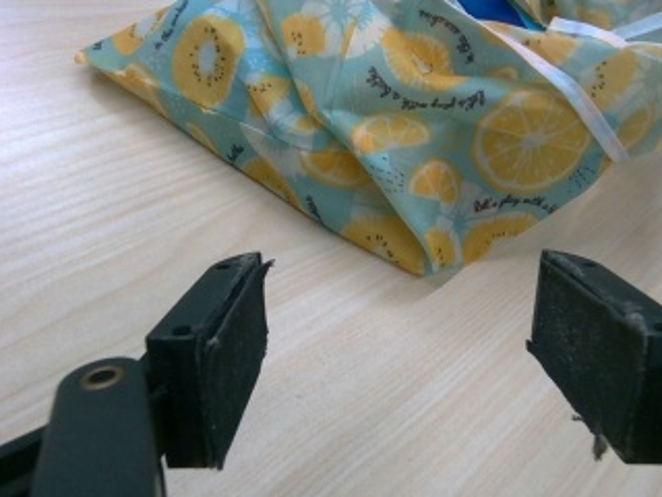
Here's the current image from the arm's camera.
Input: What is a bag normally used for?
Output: Holding and carrying things.
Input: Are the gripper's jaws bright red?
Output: No, they are black.
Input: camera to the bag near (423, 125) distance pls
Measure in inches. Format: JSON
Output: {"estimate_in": 7.6}
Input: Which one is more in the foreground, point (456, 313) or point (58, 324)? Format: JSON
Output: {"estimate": "point (58, 324)"}
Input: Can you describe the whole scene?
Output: A teal bag printed with yellow fruit slices, white shapes and dark script lies on a pale wood-grain surface. Something bright blue shows at the top edge, near the bag's white straps. Two worn black gripper jaws reach in from the lower left and right.
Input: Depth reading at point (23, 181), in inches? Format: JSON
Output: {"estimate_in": 8.8}
